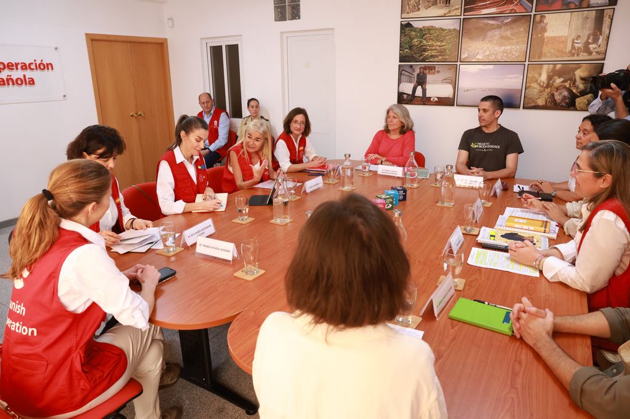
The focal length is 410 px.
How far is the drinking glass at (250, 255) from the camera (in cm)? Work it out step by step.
Edges: (249, 239), (249, 276)
Actual size ~ 16.2 cm
Size in pixels = 276 - 239 = 37 px
Distance = focal length * actual size / size in pixels = 410 * 16.2 / 37 = 179.5 cm
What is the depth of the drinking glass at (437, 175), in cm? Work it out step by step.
Edges: (439, 166), (436, 186)
Actual size ~ 16.4 cm
Size in pixels = sqrt((439 - 436)**2 + (186 - 166)**2) = 20 px
Distance = focal length * actual size / size in pixels = 410 * 16.4 / 20 = 336.2 cm
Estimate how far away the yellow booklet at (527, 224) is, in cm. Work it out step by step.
Edges: (505, 221), (550, 227)
Actual size ~ 26.6 cm
Size in pixels = sqrt((550 - 505)**2 + (227 - 221)**2) = 45 px
Distance = focal length * actual size / size in pixels = 410 * 26.6 / 45 = 242.4 cm
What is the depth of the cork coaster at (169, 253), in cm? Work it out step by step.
Edges: (155, 252), (184, 249)
Actual size ~ 14.6 cm
Size in pixels = sqrt((184 - 155)**2 + (252 - 249)**2) = 29 px
Distance = focal length * actual size / size in pixels = 410 * 14.6 / 29 = 206.4 cm
